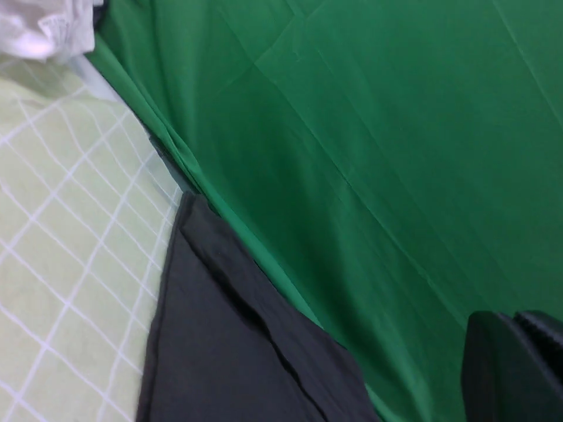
Operator: What's the z-distance of the surface at (x=20, y=40) from the camera (inches)?
Robot: ~15.3 in
Operator: What's the z-distance of the surface at (x=186, y=29) from the camera (inches)?
Robot: ~22.8 in
Operator: What's the z-distance of the surface at (x=213, y=27) from the camera (inches)?
Robot: ~23.2 in
Operator: What's the z-distance of the surface at (x=57, y=343) from the camera (inches)?
Robot: ~12.7 in
Operator: What's the z-distance of the surface at (x=7, y=264) from the camera (inches)?
Robot: ~12.7 in
Operator: What's the z-distance of the surface at (x=479, y=204) from the camera (inches)?
Robot: ~27.0 in
Operator: Give an estimate of the distance between the surface at (x=186, y=29) and the surface at (x=213, y=27). [inches]
Robot: ~1.2 in
Operator: Estimate, in the real 3D scene, the distance from the surface at (x=479, y=204) to the surface at (x=7, y=264). [inches]
Robot: ~21.9 in
